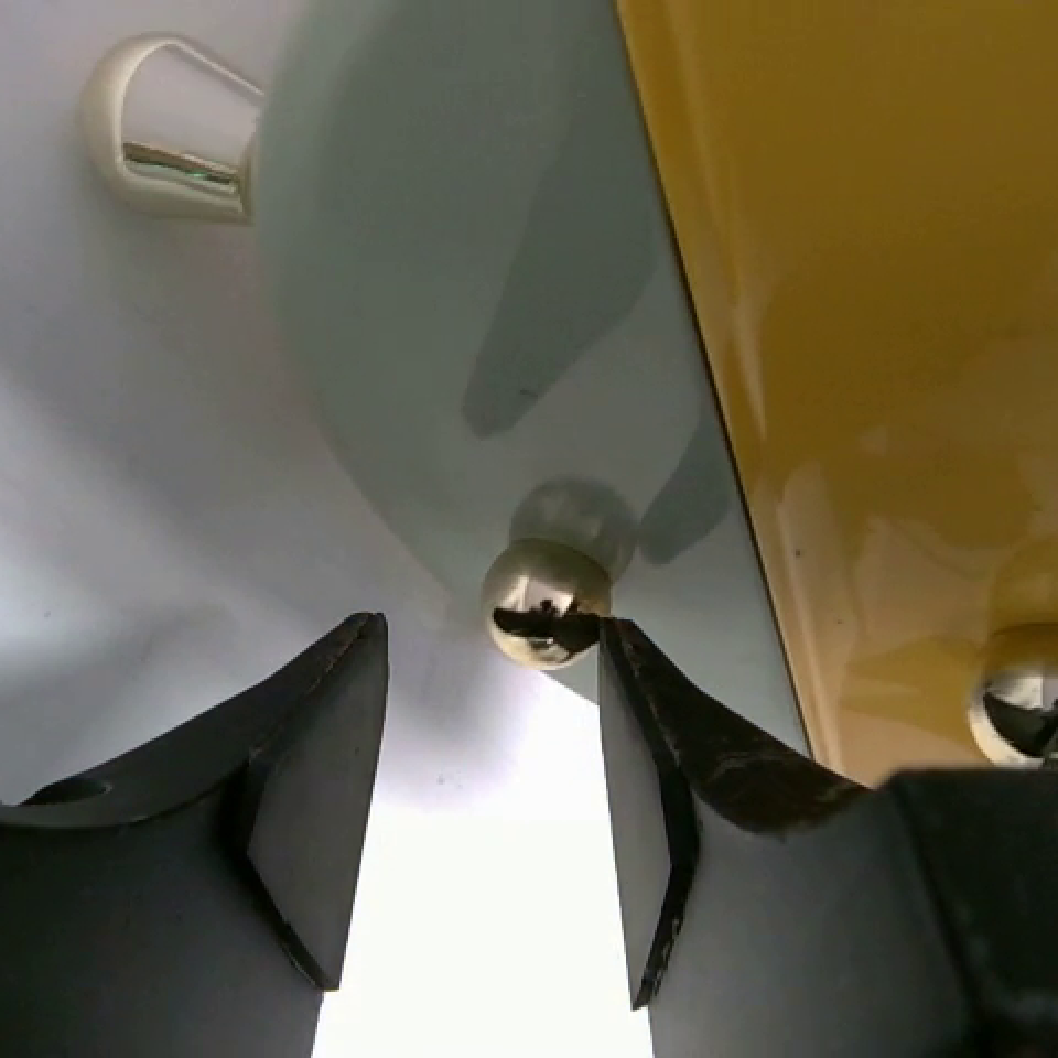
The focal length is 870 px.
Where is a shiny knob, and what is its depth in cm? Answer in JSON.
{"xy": [545, 596], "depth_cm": 14.0}
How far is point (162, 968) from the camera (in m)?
0.065
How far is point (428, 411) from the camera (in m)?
0.130
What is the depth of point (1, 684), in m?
0.131
